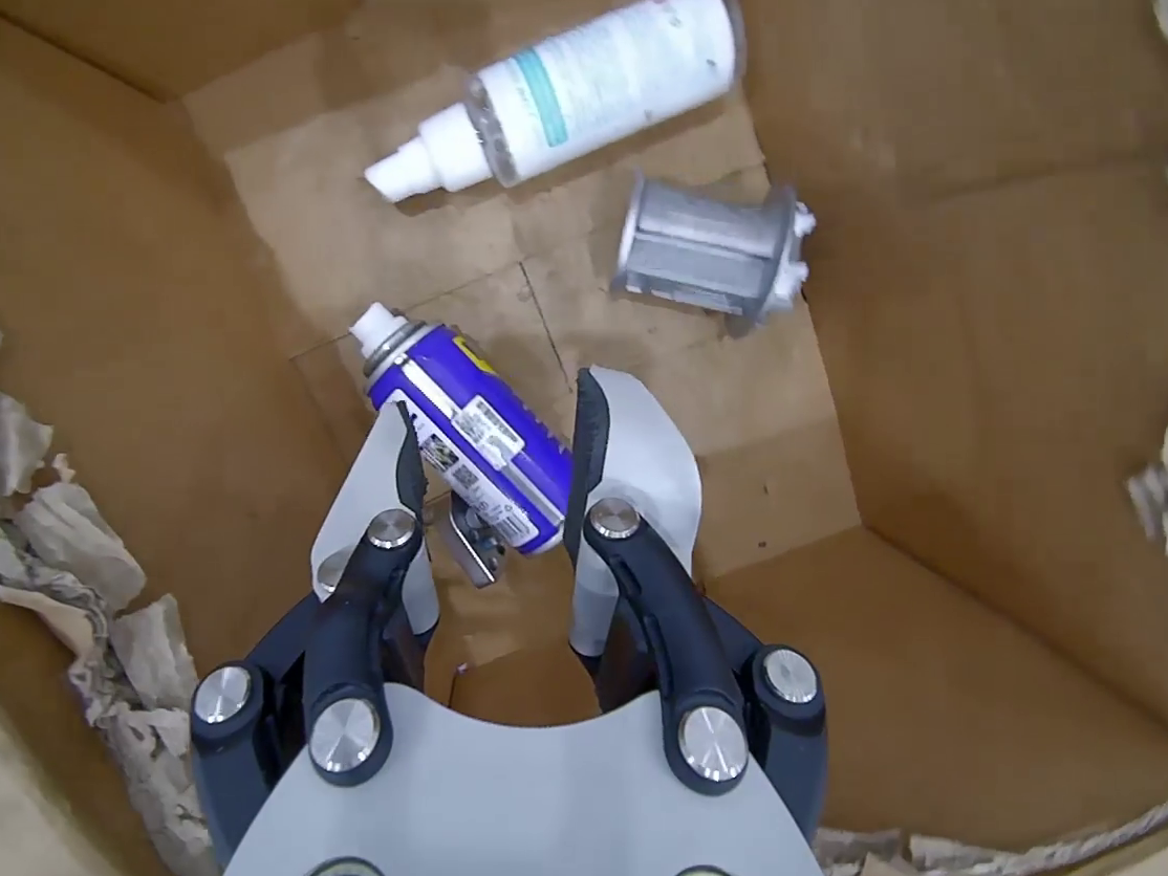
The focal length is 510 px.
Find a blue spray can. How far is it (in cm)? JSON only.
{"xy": [479, 424], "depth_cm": 18.7}
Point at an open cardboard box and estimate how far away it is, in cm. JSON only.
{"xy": [956, 65], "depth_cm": 10.5}
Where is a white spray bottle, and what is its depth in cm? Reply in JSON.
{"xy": [596, 75], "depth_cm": 16.7}
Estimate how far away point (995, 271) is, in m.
0.121
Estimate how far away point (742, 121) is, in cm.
20.7
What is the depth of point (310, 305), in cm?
22.0
